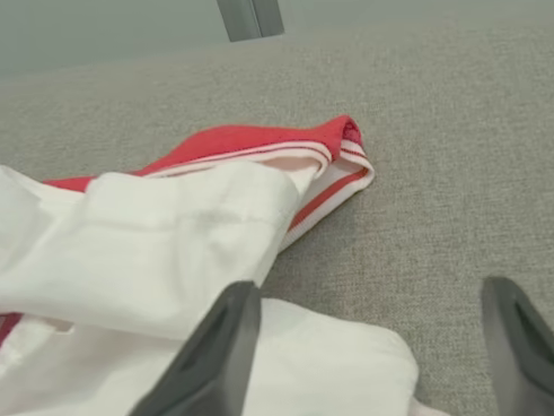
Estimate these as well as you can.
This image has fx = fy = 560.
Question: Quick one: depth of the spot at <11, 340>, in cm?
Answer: around 16.7 centimeters

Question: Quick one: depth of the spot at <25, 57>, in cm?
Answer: around 77.2 centimeters

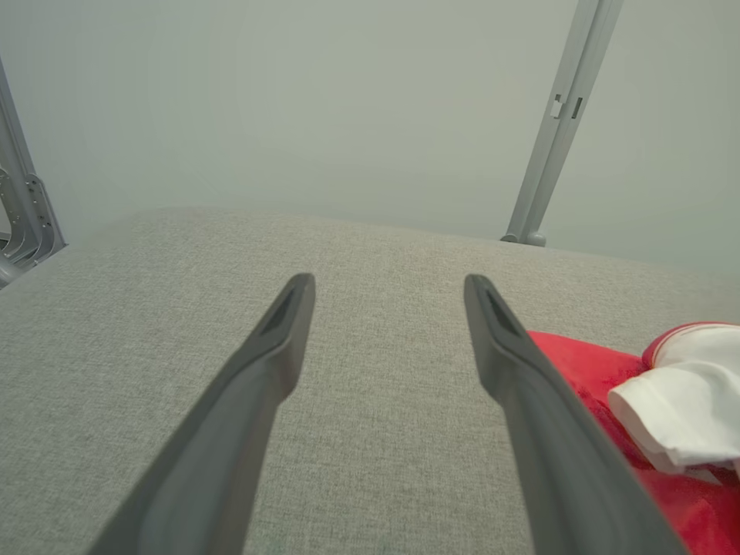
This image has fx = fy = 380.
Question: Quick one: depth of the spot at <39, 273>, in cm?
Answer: around 32.9 centimeters

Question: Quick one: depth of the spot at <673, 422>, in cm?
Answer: around 15.7 centimeters

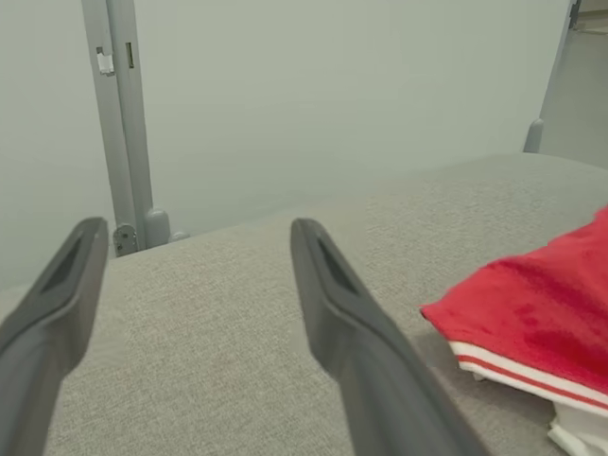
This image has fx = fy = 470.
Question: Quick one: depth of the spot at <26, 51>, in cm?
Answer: around 49.7 centimeters

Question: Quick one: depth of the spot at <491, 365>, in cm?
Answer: around 27.1 centimeters

